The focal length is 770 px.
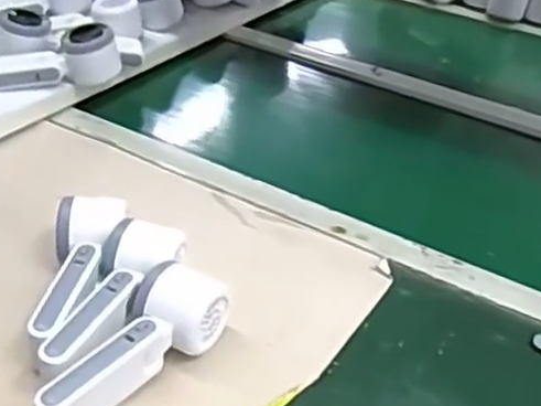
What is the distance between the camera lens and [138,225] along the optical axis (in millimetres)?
610

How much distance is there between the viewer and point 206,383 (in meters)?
0.551

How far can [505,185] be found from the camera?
6.194ft

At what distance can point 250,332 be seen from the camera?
599mm

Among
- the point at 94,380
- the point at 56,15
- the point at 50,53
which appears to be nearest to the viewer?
the point at 94,380

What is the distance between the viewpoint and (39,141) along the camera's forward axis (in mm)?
781

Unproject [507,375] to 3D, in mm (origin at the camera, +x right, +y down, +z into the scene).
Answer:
(179, 131, 589)

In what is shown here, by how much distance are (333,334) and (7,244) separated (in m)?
0.278

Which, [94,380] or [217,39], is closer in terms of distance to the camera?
[94,380]

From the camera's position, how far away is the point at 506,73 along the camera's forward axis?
130.1 cm

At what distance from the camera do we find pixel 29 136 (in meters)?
0.796

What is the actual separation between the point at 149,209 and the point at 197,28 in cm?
43.7

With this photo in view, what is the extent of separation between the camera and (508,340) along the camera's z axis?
0.616 meters

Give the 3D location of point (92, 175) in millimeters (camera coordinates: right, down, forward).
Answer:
(-168, -25, 722)

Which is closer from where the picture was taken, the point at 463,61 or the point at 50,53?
the point at 50,53

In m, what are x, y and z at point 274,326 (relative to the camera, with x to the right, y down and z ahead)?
(0.003, 0.097, 0.610)

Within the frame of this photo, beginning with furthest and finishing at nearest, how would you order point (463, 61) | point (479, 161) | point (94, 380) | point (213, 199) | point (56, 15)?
1. point (479, 161)
2. point (463, 61)
3. point (56, 15)
4. point (213, 199)
5. point (94, 380)

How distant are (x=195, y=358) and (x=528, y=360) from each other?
25.7 cm

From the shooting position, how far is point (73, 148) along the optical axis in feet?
2.508

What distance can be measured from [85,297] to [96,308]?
0.045 feet

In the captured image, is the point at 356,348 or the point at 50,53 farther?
the point at 50,53

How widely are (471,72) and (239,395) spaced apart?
0.945 m

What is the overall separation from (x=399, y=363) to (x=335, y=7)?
1.578m
